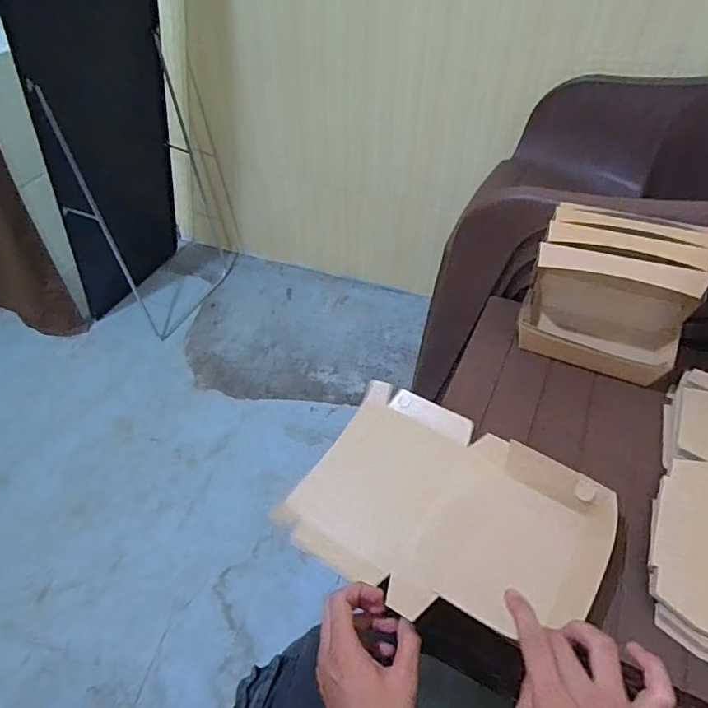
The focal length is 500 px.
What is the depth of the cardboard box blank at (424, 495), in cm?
53.4
